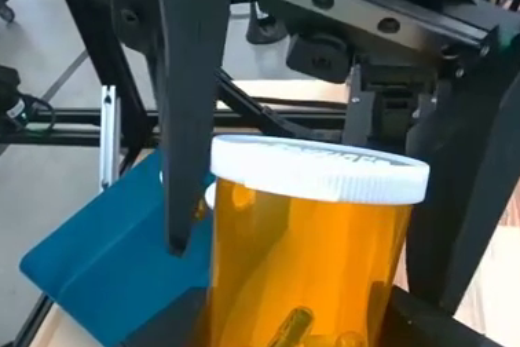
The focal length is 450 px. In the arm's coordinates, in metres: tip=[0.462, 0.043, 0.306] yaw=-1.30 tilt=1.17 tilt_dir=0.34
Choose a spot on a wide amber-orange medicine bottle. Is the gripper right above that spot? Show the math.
Wide amber-orange medicine bottle: at (304, 321)
Going straight down, the gripper lands at: (282, 302)
Offset right in the picture ≈ 0.005 m
Offset up in the picture ≈ -0.016 m
Picture right, in the arm's axes = (cos(yaw), sin(yaw)) = (cos(-1.30), sin(-1.30)) = (0.267, -0.964)
Picture up, in the arm's axes = (-sin(yaw), cos(yaw)) = (0.964, 0.267)
Move = offset right × picture right + offset up × picture up = 0.005 × (0.267, -0.964) + (-0.016) × (0.964, 0.267) = (-0.014, -0.009) m
New position = tip + move = (0.462, 0.043) + (-0.014, -0.009) = (0.448, 0.034) m
Length of the move = √((-0.014)² + (-0.009)²) = 0.017 m
Lined up (within 0.02 m)? 0.017 < 0.02, so yes
